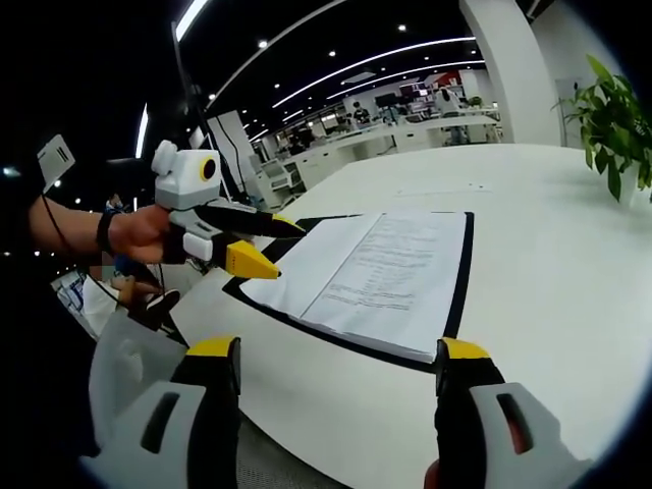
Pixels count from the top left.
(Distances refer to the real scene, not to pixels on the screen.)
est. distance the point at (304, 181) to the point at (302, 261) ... 282.4 cm
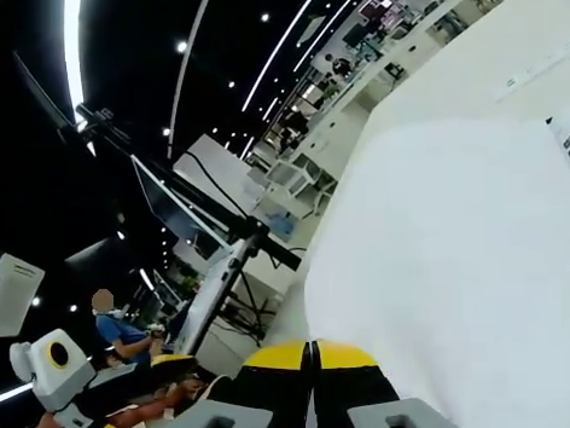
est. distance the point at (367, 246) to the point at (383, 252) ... 4.3 cm
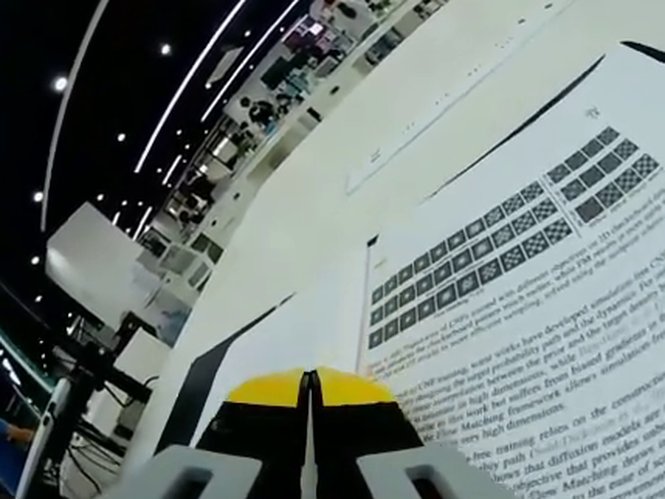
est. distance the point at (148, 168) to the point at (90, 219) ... 146.4 cm
